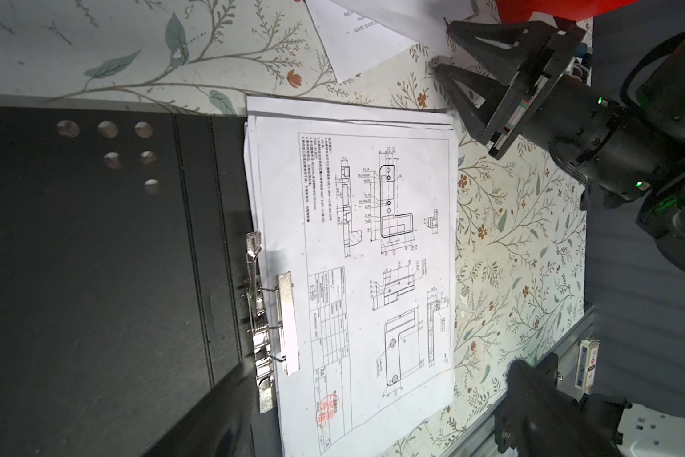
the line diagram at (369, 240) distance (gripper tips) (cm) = 18
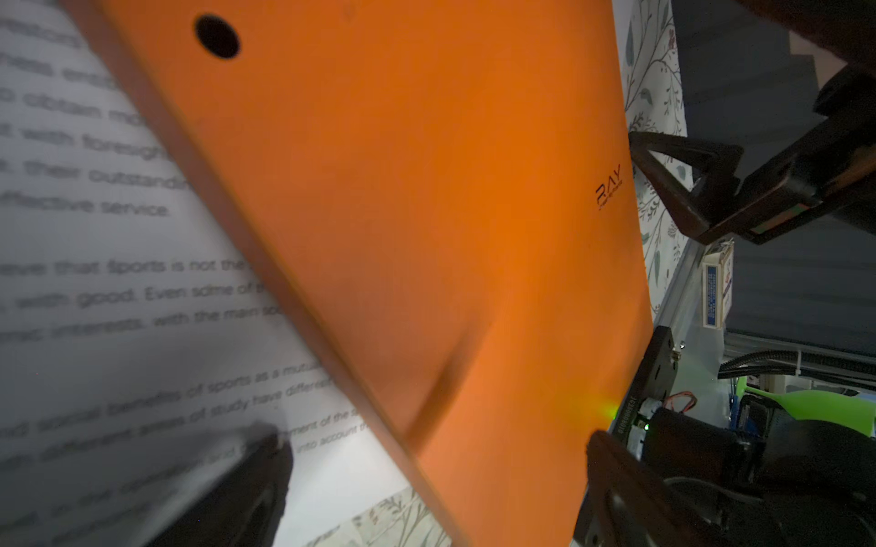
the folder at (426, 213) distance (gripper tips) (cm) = 7
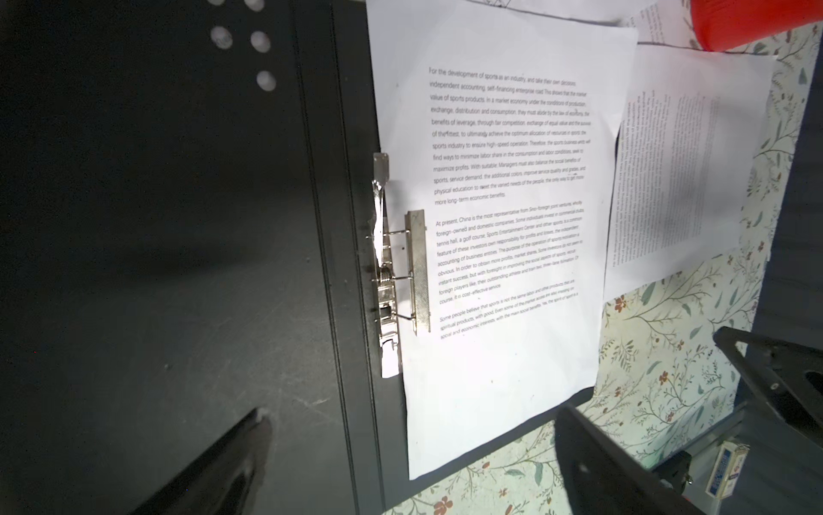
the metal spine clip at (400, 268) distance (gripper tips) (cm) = 10
